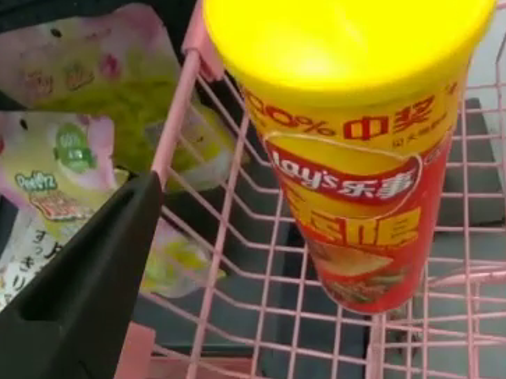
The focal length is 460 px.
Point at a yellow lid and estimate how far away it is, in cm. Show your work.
Position in the image: (343, 28)
Edges: (208, 29), (485, 29)
Size in the image = 485 - 208 = 277 px
Real size ≈ 5.8 cm
Depth = focal length · real size / size in the image = 460 · 5.8 / 277 = 9.6 cm
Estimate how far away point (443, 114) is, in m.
0.11
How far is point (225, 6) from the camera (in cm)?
10.2
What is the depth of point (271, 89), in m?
0.10
